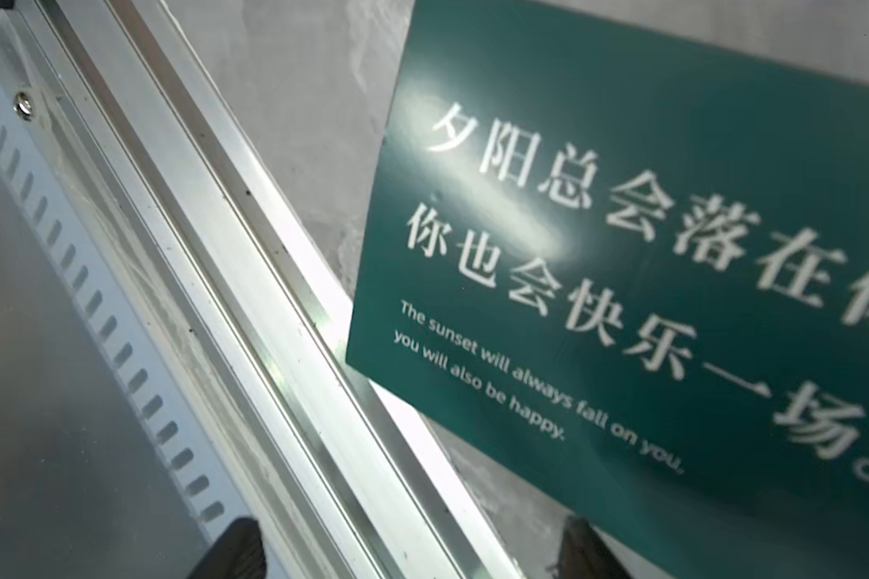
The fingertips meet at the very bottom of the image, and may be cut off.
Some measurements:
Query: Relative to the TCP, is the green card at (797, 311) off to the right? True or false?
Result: true
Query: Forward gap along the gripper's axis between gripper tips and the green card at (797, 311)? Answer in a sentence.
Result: The remaining forward travel before the fingers are even with the green card at (797, 311) is 1.3 centimetres.
